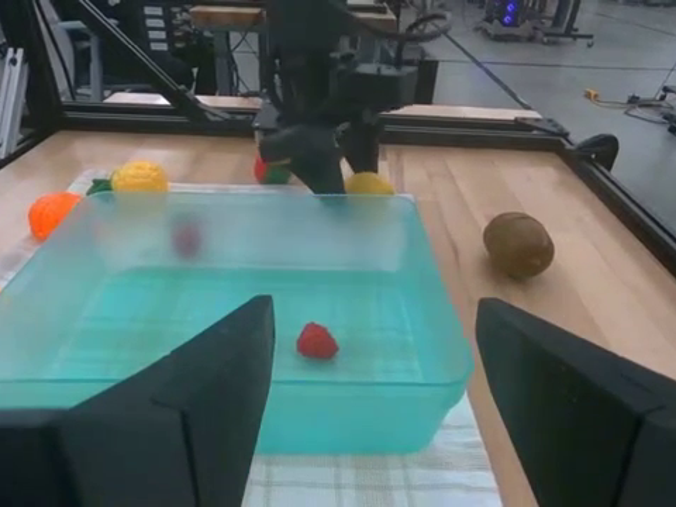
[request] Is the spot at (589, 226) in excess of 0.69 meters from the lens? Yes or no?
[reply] no
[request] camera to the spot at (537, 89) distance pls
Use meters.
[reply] roughly 4.091 meters
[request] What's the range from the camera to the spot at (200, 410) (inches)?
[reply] roughly 2.6 inches
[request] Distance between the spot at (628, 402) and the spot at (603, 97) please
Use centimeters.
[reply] roughly 475.4 centimeters
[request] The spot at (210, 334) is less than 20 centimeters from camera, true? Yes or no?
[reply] yes
